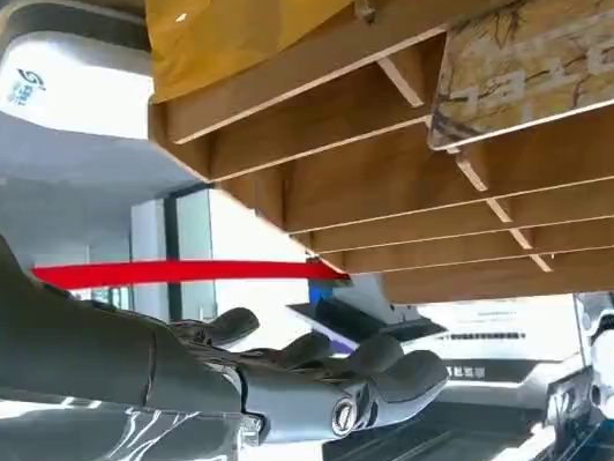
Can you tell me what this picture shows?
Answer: A dark, shiny robotic hand reaches out beneath a brown compartmented rack with a printed card on it, in a bright indoor space with a red strip behind the hand.
Say whether the rack @ (540, 187) is located less than 30 cm from the camera that shot this. (Y/N)
Answer: Y
Give the depth of the sensor @ (70, 86) relative to the camera.
Answer: ~23.0 cm
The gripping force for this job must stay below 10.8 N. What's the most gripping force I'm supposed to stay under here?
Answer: You should stay below 10.8 N.
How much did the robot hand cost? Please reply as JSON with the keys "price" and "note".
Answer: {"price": null, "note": "The photo can't show what the hand cost."}
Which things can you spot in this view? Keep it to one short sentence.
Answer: I can see a dark robotic hand, a brown divided rack, a printed card, a yellowish-brown sheet and a red strip.
